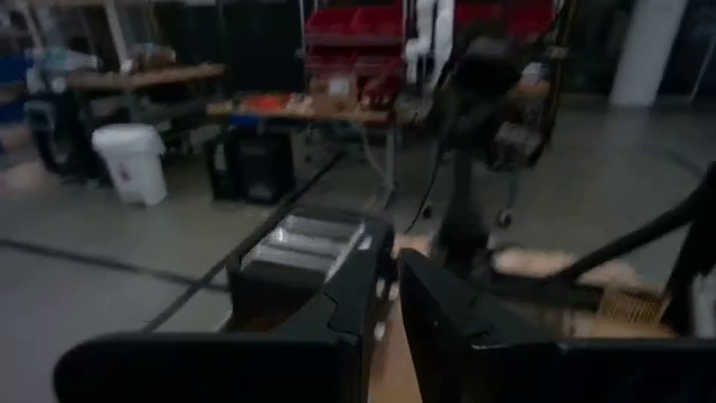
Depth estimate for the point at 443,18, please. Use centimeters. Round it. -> Roughly 245cm
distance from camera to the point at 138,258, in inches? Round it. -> Roughly 95in
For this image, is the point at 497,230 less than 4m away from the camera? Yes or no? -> Yes
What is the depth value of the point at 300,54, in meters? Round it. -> Roughly 4.66m
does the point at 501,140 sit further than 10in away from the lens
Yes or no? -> Yes
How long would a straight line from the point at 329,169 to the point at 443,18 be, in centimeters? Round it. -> Roughly 196cm
